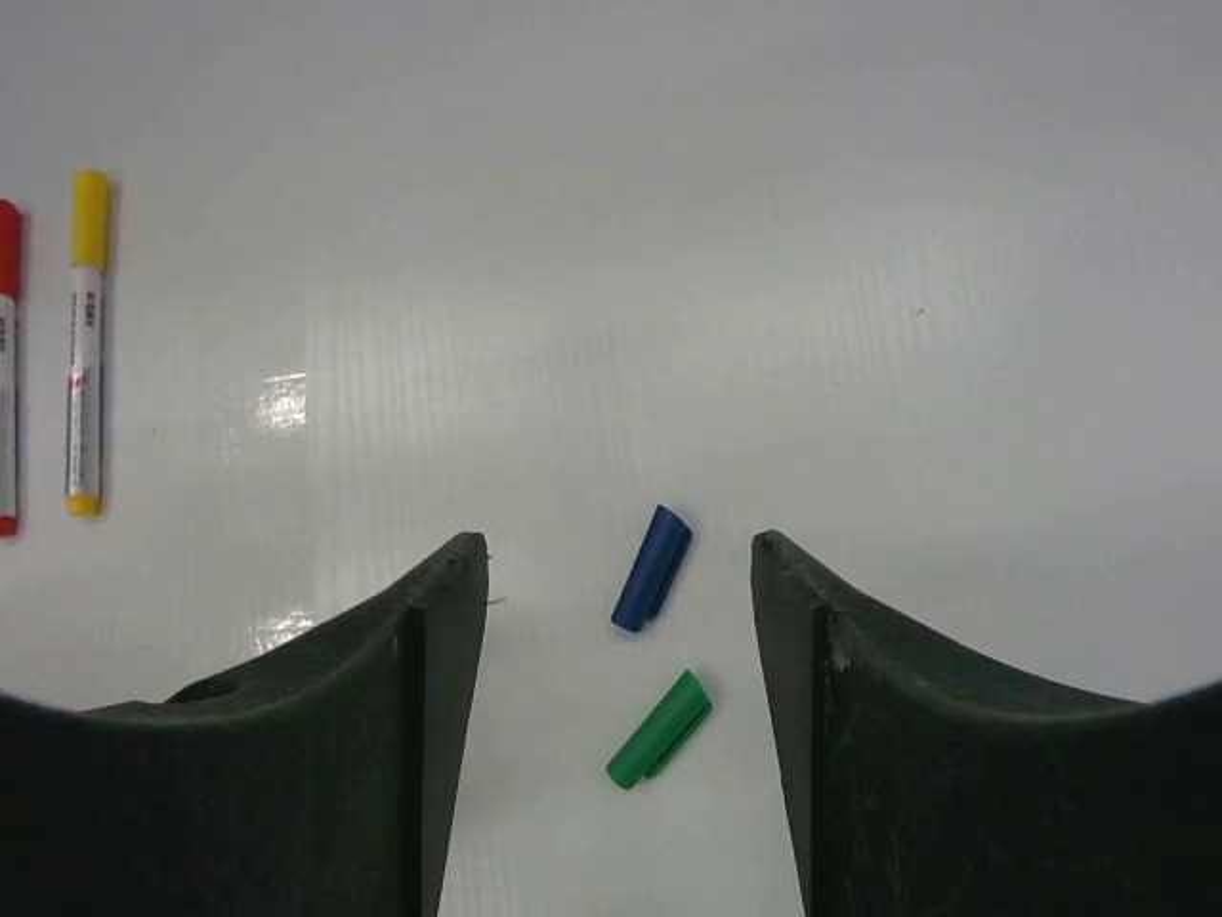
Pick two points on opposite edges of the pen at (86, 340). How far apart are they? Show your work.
True size: about 14.3 cm
Opposite edges: (82, 515), (91, 171)
Size in the image = sqrt((91 - 82)^2 + (515 - 171)^2) = 344 px
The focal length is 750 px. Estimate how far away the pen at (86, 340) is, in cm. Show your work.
Distance from the camera = focal length * true size / size in the image = 750 * 14.3 / 344 = 31.2 cm
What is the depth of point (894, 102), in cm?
26.5
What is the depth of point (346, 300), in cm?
28.8
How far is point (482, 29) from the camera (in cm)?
29.7
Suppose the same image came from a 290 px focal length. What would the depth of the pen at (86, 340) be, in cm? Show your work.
Distance from the camera = focal length * true size / size in the image = 290 * 14.3 / 344 = 12.1 cm
